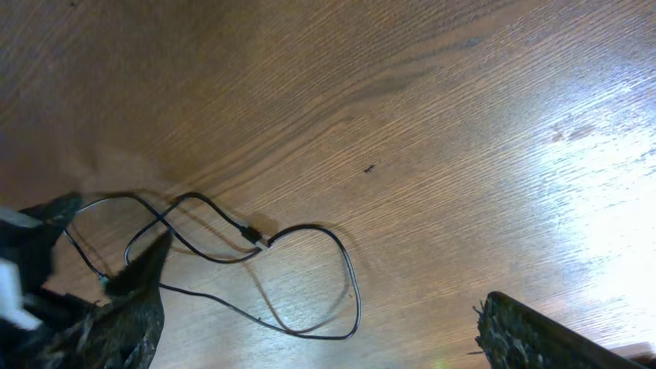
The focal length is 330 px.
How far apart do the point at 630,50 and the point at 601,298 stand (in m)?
0.195

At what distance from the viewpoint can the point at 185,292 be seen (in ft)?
1.212

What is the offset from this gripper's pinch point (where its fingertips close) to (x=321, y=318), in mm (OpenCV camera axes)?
(-4, 105, 250)

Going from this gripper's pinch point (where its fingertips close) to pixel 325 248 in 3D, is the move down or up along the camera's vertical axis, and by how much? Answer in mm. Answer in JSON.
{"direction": "down", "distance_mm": 25}

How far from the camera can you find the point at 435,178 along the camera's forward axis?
25.6cm

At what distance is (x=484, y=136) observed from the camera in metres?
0.235

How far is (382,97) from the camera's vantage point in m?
0.238

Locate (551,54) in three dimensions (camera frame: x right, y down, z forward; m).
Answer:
(0.142, -0.081, 0.206)

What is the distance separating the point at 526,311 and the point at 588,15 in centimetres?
20.5

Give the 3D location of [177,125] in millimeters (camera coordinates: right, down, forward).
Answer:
(-124, -49, 280)

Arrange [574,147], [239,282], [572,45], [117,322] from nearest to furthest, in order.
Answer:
1. [117,322]
2. [572,45]
3. [574,147]
4. [239,282]

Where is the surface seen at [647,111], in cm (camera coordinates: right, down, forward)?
(20.4, -4.6, 20.9)

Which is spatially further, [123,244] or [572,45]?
[123,244]

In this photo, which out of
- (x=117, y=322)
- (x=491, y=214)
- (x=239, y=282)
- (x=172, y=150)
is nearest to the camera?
(x=117, y=322)

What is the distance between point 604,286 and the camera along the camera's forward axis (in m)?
0.267

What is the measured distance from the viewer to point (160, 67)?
26.1 centimetres

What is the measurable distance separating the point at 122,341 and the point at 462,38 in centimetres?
23.2

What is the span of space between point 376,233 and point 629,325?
225 mm

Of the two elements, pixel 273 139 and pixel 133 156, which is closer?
pixel 273 139

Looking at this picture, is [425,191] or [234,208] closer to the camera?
[425,191]

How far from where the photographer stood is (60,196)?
1.128 ft

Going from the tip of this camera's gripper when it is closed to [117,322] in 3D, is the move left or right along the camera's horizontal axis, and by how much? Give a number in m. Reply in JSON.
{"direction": "left", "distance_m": 0.046}

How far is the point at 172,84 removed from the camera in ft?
0.870

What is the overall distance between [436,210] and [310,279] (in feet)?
0.455

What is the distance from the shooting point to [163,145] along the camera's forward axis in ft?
0.956

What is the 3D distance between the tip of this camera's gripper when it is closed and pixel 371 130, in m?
0.175

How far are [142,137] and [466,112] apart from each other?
0.876 ft
